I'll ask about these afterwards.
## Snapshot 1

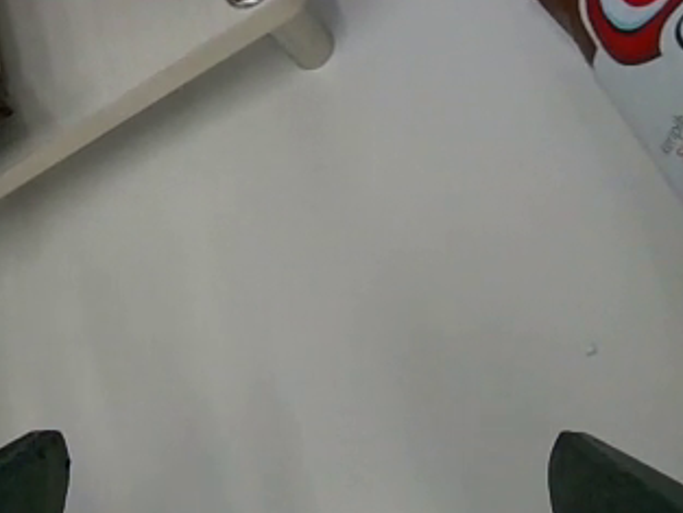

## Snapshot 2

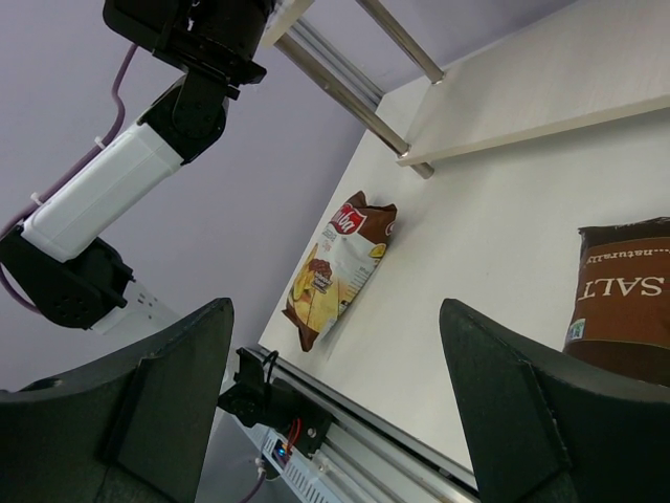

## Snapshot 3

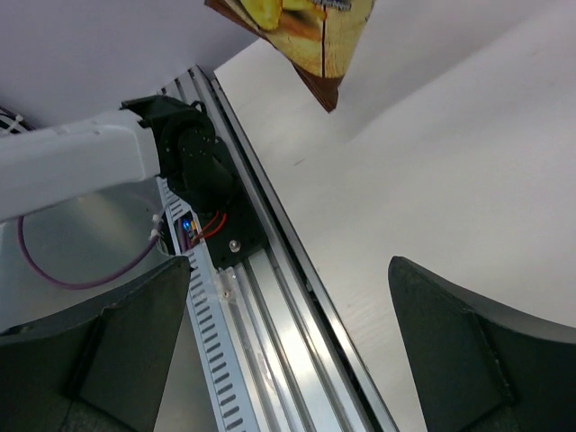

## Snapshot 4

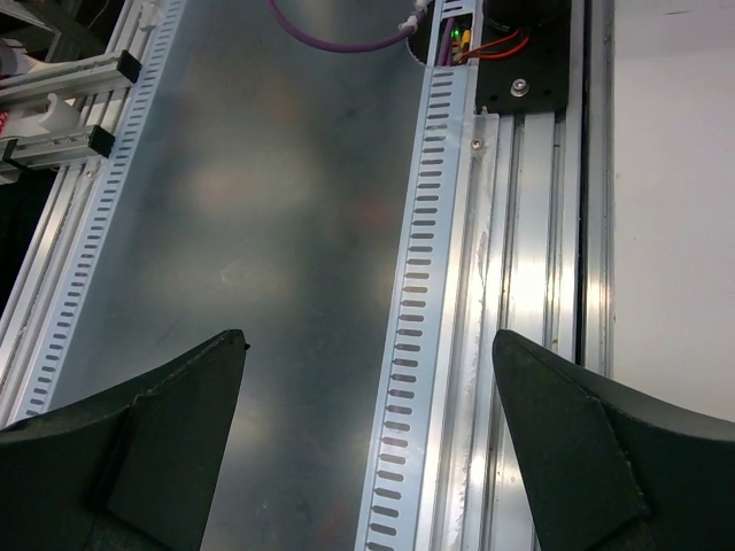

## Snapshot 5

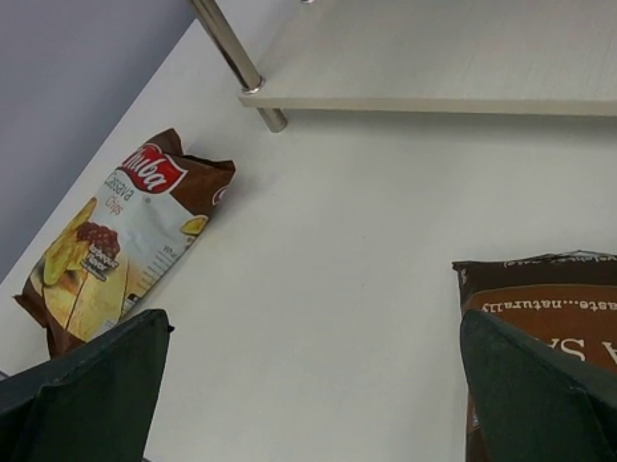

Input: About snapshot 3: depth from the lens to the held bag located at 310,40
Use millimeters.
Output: 291 millimeters
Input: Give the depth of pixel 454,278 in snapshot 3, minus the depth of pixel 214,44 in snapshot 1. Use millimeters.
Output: -116 millimeters
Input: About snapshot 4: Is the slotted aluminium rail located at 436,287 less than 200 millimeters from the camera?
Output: no
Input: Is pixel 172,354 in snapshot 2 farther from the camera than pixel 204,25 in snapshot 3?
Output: no
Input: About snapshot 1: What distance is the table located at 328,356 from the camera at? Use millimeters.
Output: 409 millimeters
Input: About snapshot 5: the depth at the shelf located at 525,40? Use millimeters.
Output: 465 millimeters
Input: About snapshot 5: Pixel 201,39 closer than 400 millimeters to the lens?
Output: no
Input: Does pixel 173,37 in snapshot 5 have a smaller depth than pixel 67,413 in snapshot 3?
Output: no
